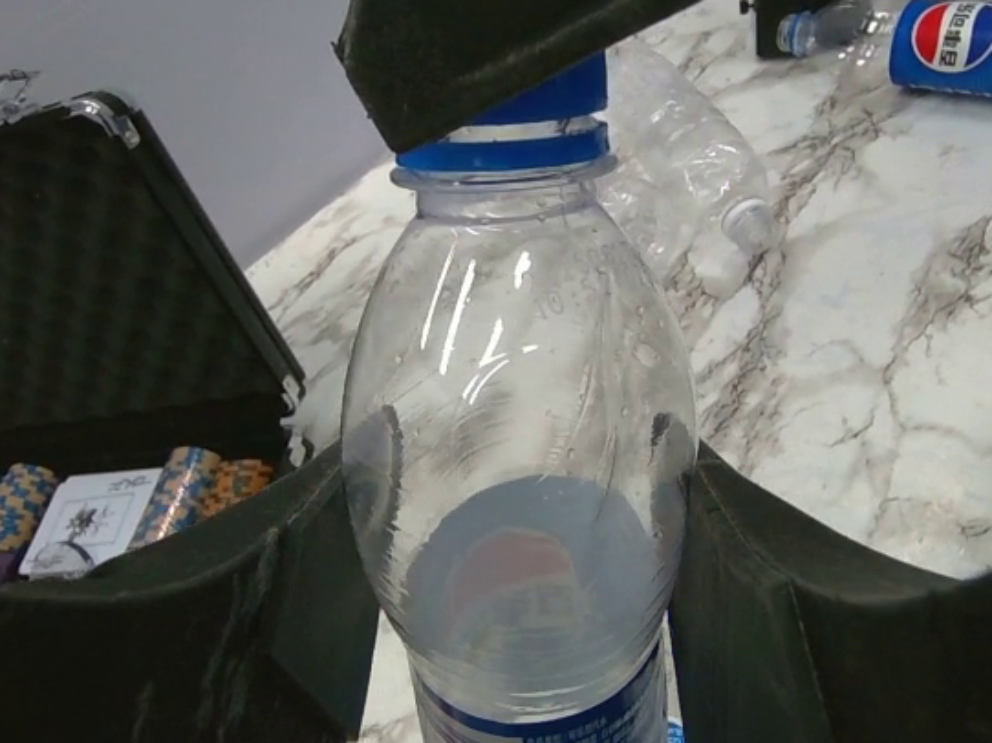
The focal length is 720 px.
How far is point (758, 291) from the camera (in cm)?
44.6
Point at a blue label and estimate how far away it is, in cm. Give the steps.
Location: (954, 46)
Edge pixels: (954, 91), (966, 1)
Size in the image = √((966 - 954)² + (91 - 1)²) = 91 px
Actual size ≈ 5.6 cm
Distance from the camera = focal length × actual size / size in the image = 720 × 5.6 / 91 = 44.3 cm
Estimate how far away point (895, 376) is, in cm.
38.1
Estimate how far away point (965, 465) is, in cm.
34.0
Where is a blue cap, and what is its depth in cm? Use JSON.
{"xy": [573, 96], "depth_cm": 9.0}
